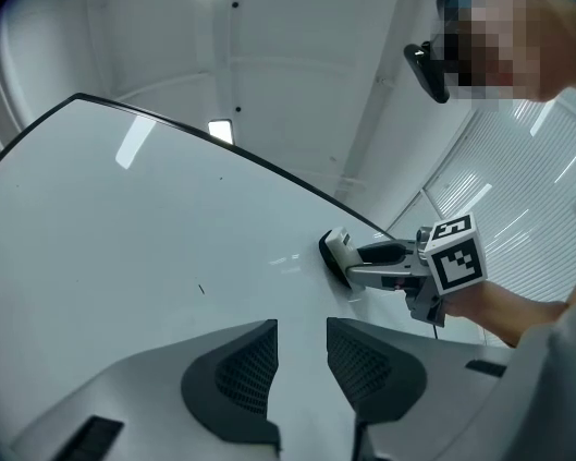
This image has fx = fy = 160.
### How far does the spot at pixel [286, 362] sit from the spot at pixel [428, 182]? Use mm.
around 1516 millimeters

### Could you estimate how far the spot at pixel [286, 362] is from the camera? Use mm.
around 158 millimeters

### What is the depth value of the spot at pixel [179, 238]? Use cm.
around 17.2 centimeters

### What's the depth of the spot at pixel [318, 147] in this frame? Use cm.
around 194.5 centimeters

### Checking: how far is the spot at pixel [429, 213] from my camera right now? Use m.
around 1.036 meters

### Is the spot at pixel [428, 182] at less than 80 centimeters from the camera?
no

